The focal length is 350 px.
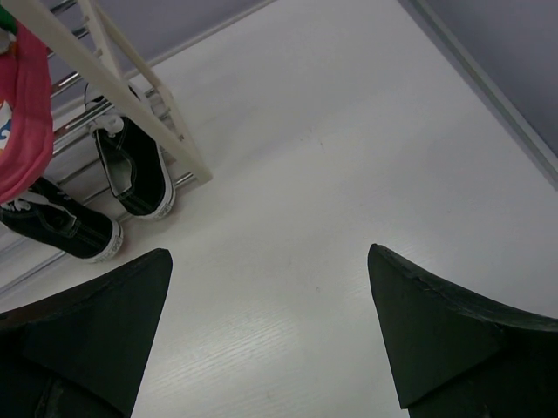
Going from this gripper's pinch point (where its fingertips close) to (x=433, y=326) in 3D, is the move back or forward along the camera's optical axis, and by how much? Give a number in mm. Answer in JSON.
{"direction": "back", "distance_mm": 62}

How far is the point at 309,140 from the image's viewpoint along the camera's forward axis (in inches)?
18.62

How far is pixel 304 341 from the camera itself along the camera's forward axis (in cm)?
38.6

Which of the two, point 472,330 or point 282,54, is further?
point 282,54

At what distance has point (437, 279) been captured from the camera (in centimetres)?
10.3

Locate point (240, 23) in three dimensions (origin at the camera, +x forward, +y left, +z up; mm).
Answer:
(579, 68, 318)

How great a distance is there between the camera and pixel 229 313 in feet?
1.369

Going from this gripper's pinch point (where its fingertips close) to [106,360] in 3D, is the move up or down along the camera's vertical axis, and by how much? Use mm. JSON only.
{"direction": "down", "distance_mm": 23}

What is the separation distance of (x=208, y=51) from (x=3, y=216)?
0.385m

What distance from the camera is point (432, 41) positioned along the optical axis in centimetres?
48.4

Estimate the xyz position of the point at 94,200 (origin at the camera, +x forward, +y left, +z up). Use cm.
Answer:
(52.0, 28.3, 1.7)

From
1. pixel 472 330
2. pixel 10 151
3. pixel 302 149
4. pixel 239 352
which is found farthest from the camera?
pixel 302 149

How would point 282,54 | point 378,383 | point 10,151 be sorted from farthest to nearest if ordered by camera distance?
point 282,54 > point 378,383 > point 10,151

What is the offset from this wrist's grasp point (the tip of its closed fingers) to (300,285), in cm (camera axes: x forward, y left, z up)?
(26.0, -2.9, -6.8)

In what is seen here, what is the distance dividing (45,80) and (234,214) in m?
0.248

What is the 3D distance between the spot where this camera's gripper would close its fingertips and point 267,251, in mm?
285

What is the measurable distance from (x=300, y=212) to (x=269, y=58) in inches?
10.38

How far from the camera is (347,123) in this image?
0.468 meters

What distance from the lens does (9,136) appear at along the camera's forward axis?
275 millimetres

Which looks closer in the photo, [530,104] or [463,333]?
[463,333]

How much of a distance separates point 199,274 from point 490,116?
41.7 centimetres

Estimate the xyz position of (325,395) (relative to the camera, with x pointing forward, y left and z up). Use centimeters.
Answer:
(36.3, -4.8, -19.6)

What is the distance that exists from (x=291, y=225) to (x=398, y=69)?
26.6 cm

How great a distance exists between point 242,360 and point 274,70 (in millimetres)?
413

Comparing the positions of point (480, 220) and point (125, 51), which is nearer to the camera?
point (480, 220)

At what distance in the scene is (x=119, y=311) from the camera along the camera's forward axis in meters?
0.103

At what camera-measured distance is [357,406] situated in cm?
35.2
